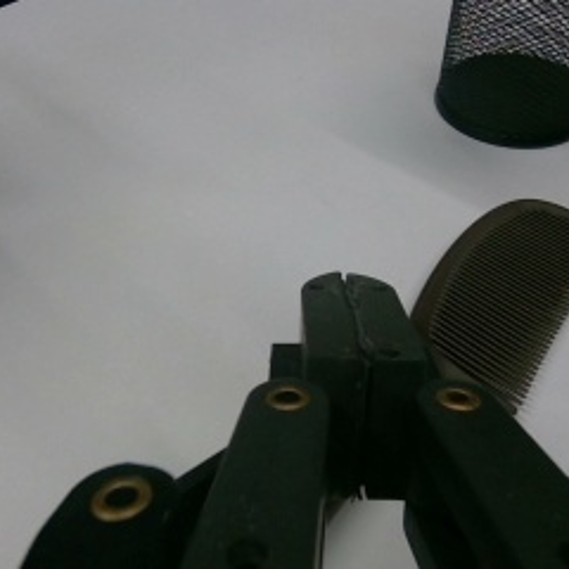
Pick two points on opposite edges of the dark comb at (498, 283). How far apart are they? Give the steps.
Real size ≈ 5.1 cm
Edge pixels: (447, 252), (562, 322)
Size in the image = √((562 − 447)² + (322 − 252)²) = 135 px
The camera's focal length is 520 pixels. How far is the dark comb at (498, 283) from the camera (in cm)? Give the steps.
Distance = focal length × real size / size in the image = 520 × 5.1 / 135 = 19.6 cm
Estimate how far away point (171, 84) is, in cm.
31.6
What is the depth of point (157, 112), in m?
0.30
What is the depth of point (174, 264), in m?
0.23
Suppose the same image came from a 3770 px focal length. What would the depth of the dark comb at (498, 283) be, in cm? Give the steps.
Distance = focal length × real size / size in the image = 3770 × 5.1 / 135 = 142.4 cm
